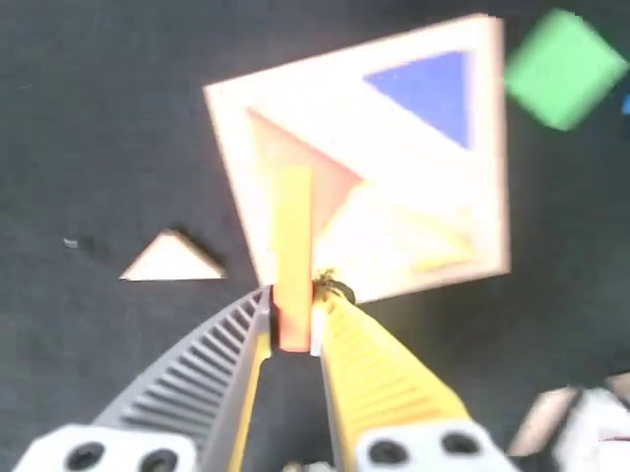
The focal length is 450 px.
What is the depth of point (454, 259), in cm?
22.4
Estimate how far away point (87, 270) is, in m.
0.230
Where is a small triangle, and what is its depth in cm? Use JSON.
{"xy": [171, 258], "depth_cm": 22.1}
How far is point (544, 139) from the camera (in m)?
0.204
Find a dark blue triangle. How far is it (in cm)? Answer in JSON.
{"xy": [427, 86], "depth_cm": 19.0}
